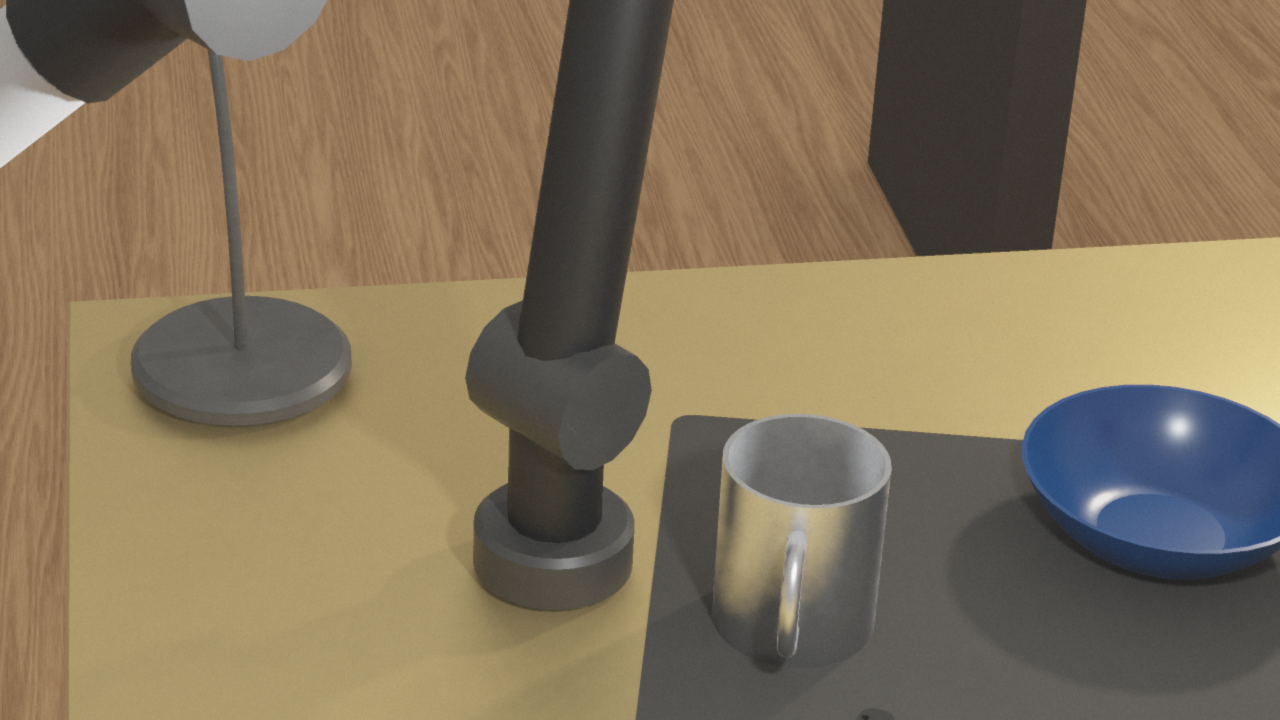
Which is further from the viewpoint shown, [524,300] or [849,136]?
[849,136]

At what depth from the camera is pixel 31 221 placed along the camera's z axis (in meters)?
3.23

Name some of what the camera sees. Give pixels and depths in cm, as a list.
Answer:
- mug [800,554]: 135.2 cm

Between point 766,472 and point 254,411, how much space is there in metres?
0.33

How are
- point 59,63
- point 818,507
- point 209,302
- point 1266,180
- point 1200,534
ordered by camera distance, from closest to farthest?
point 59,63
point 818,507
point 1200,534
point 209,302
point 1266,180

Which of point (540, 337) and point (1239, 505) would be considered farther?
point (1239, 505)

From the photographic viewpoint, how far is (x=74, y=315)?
1688mm

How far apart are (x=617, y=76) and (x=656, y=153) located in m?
2.13

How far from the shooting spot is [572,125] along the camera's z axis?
1.33 metres

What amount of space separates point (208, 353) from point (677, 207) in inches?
68.44

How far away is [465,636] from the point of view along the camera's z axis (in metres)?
1.43

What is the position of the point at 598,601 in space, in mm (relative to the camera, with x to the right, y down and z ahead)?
(-22, 131, 1450)

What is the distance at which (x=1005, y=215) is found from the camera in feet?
9.58

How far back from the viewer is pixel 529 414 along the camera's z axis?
4.559ft

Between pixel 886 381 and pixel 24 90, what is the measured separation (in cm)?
82.1

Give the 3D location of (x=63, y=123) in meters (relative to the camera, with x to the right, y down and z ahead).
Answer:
(-0.742, -0.304, 3.447)

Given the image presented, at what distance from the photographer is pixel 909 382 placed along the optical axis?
5.451ft

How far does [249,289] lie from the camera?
311.1 centimetres
